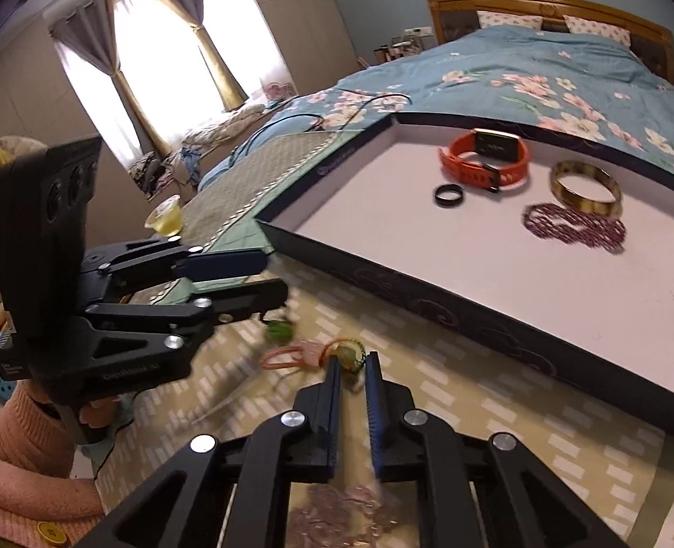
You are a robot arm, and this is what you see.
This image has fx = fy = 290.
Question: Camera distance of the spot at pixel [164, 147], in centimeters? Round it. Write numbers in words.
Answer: one hundred eighty centimetres

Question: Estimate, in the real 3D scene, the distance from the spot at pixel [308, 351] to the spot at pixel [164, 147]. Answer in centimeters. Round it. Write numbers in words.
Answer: two hundred thirty-seven centimetres

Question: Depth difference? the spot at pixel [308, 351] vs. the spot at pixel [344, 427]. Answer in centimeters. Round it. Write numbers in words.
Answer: three centimetres

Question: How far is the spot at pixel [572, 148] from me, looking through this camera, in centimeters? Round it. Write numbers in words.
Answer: sixteen centimetres

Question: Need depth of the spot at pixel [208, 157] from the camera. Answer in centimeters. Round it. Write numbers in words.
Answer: one hundred eighty-three centimetres

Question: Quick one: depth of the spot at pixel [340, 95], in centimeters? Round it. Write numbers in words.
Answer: ninety-one centimetres

